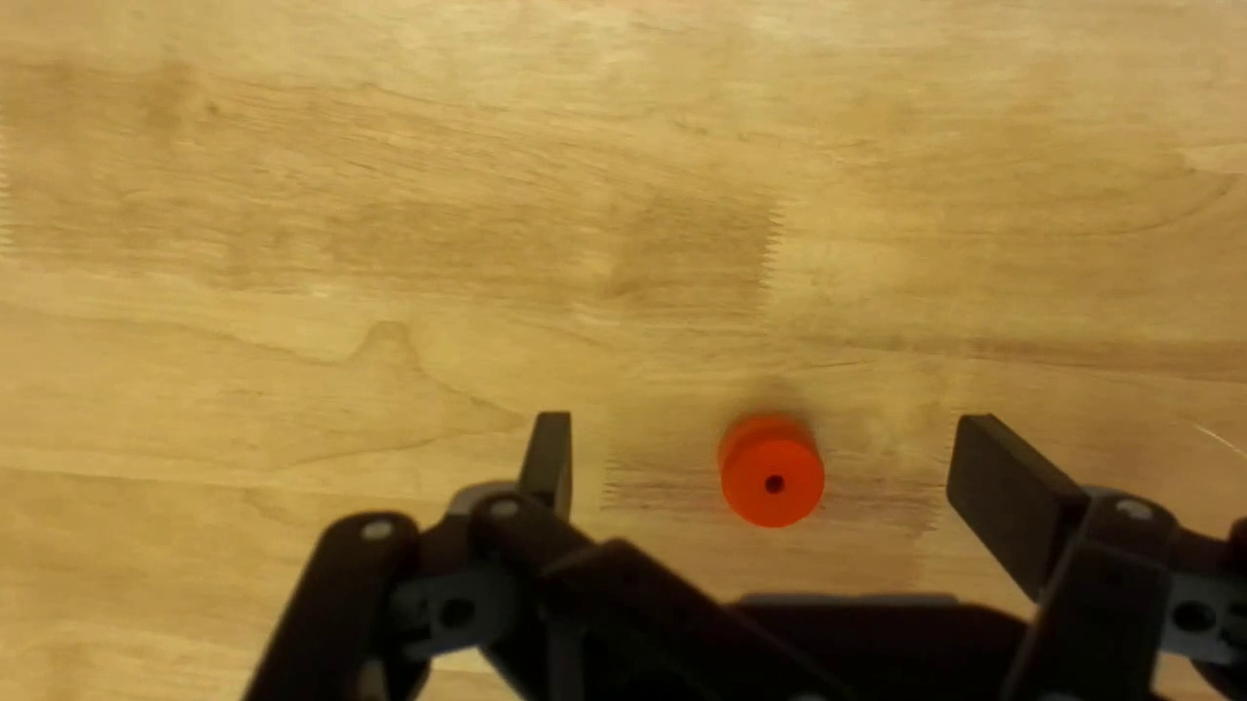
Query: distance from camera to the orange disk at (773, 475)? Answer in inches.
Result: Roughly 10.2 inches
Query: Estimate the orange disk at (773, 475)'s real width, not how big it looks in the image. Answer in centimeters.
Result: Roughly 3.6 centimeters
